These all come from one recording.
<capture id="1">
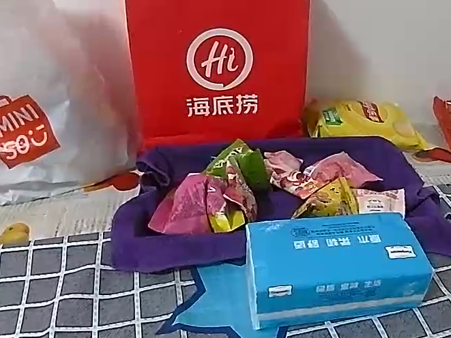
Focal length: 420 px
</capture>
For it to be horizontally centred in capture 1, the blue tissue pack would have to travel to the left.
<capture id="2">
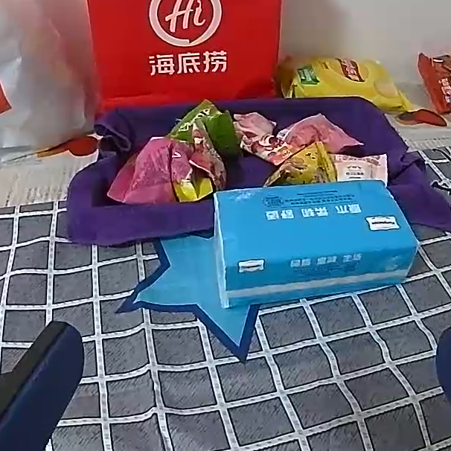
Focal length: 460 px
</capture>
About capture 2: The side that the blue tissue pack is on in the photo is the right.
